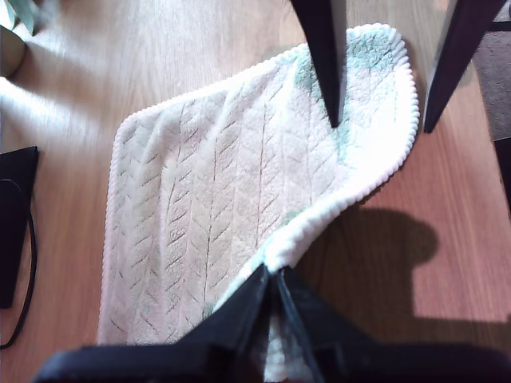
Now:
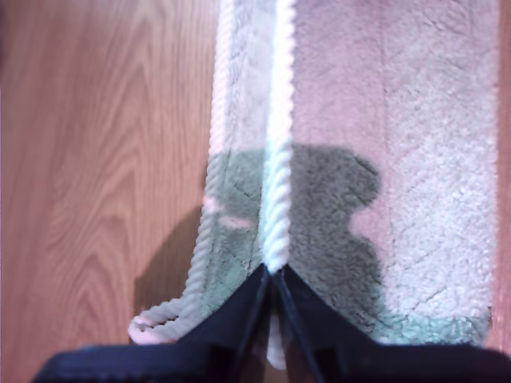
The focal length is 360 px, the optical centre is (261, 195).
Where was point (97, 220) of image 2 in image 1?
hidden
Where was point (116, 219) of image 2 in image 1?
hidden
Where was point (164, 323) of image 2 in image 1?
out of view
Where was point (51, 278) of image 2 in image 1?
out of view
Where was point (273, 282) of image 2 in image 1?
on the gripper
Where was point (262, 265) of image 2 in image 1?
on the gripper
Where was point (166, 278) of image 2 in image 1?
out of view
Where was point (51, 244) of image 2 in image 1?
out of view
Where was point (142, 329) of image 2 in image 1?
out of view
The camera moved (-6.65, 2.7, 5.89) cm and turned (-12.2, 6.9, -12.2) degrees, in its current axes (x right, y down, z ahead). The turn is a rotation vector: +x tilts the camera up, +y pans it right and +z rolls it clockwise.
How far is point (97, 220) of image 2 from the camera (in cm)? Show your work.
In image 1: hidden, so can't triangulate
Estimated depth ≈ 24.0 cm
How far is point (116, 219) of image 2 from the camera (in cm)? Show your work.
In image 1: hidden, so can't triangulate
Estimated depth ≈ 23.5 cm
